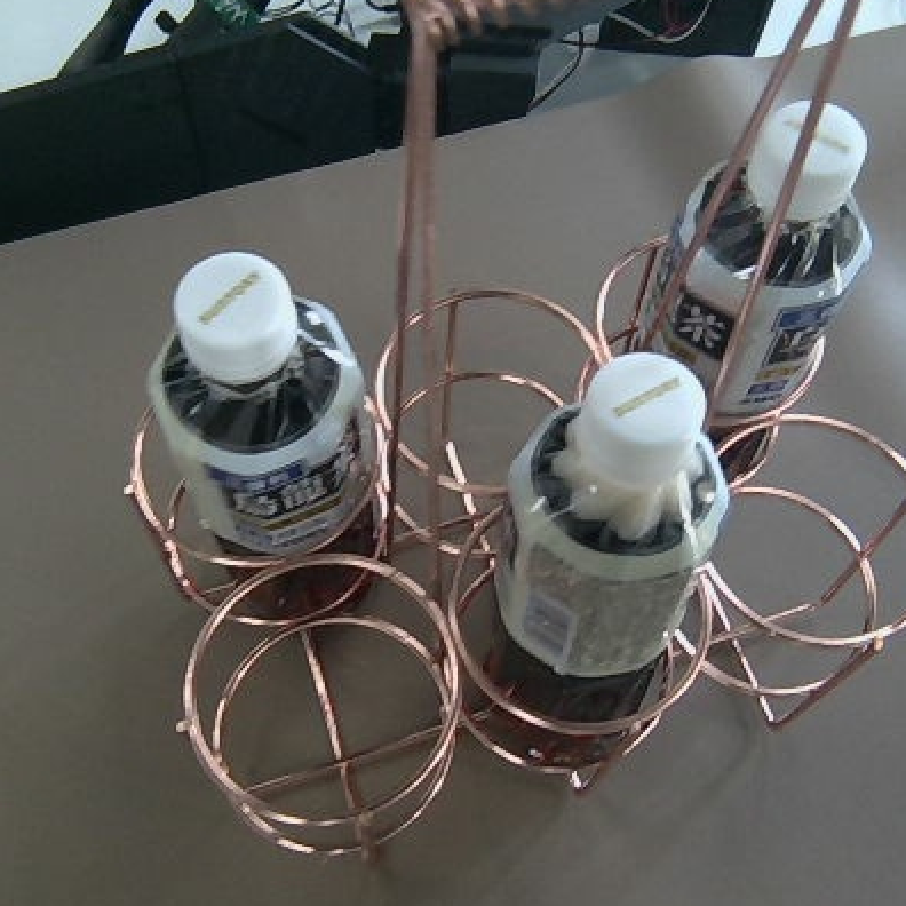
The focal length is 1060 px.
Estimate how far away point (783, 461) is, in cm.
51.0
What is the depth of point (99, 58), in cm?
68.4
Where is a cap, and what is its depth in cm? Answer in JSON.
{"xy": [236, 321], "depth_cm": 27.6}
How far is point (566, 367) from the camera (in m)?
0.528
